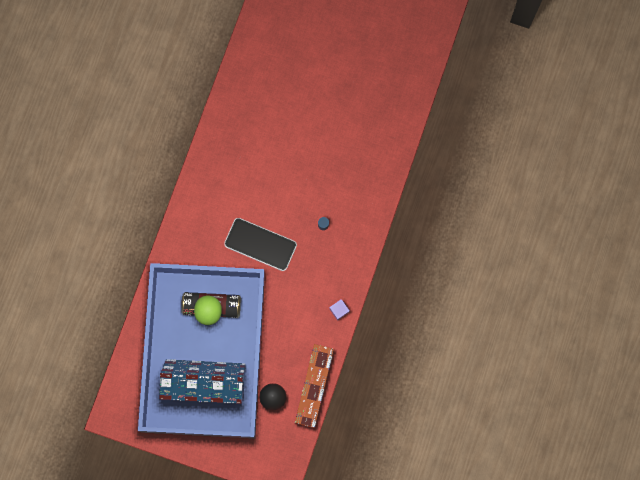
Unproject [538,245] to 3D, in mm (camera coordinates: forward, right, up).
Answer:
(4149, 616, -16)

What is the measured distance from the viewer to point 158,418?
3.36 meters

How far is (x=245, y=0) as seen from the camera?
3552 mm

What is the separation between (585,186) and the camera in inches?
164.64

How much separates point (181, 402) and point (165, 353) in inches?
4.69

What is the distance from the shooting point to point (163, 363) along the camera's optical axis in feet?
11.11

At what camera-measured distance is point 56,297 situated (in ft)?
13.48

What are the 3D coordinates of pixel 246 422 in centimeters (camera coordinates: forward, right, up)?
(336.4, -16.8, -41.7)

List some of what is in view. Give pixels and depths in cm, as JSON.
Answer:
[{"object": "ball", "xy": [272, 397], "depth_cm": 331.6}, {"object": "phone", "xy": [260, 244], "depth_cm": 343.5}]

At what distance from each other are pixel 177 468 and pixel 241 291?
81.7cm

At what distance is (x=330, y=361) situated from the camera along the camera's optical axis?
335.8 cm

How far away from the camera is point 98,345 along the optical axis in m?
4.09

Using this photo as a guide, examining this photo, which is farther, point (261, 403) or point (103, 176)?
point (103, 176)

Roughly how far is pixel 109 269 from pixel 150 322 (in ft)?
2.68

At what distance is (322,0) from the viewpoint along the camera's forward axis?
11.660ft

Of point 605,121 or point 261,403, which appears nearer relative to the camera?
point 261,403

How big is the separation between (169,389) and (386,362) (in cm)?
96.6
